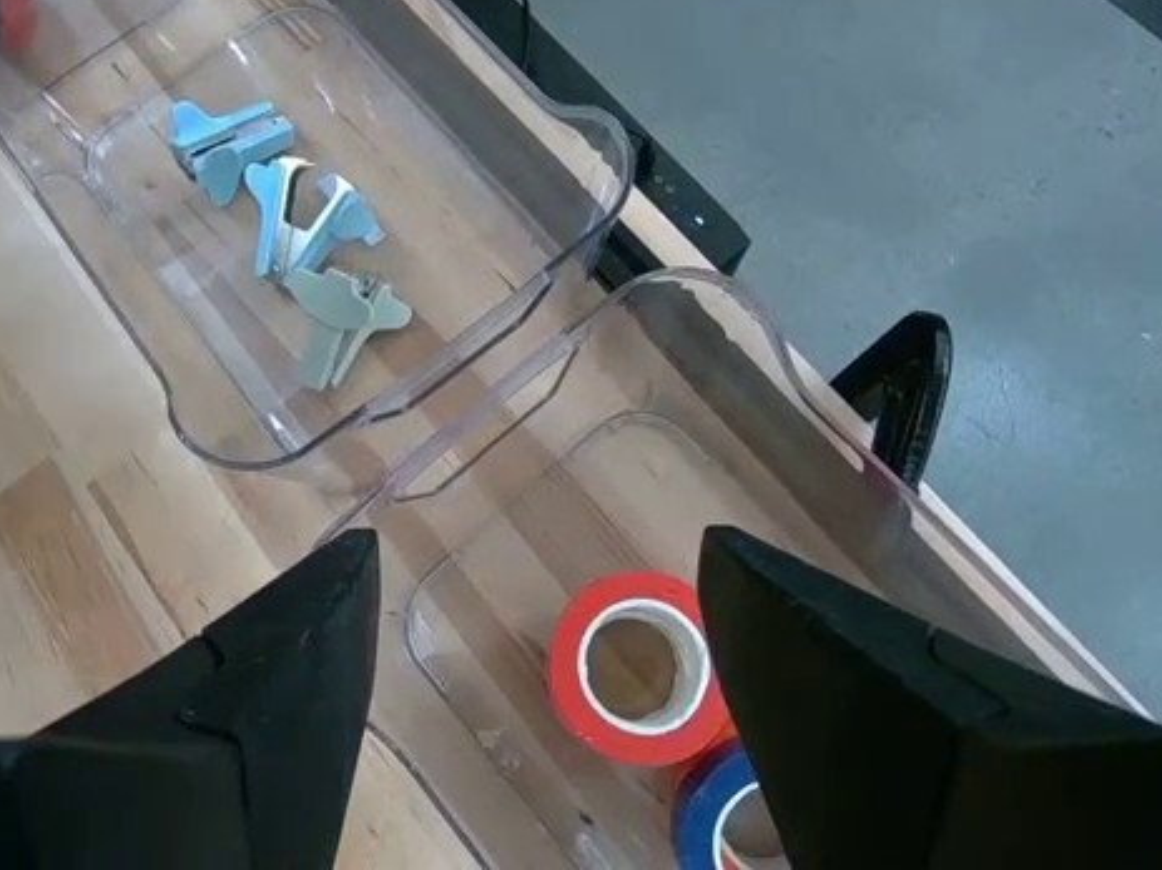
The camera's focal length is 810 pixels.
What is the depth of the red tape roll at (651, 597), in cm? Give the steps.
Real span ~ 6.0 cm
Edge pixels: (605, 577), (655, 766)
Span in pixels = sqrt((655 - 605)**2 + (766 - 577)**2) = 196 px
Distance from the camera = focal length * real span / span in pixels = 810 * 6.0 / 196 = 24.8 cm
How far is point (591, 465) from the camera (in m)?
0.34
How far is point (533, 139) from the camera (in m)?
0.35
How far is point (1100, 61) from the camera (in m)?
1.31
